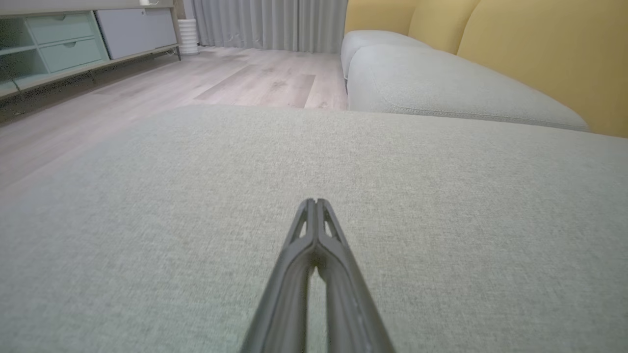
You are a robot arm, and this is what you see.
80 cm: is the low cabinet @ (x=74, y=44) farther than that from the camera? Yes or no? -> Yes
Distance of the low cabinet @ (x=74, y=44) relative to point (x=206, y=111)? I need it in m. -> 1.840
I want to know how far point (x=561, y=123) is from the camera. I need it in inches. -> 21.7
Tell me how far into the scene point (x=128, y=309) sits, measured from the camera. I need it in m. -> 0.135
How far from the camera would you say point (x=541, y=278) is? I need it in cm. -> 15.4
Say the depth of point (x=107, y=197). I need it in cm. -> 20.6
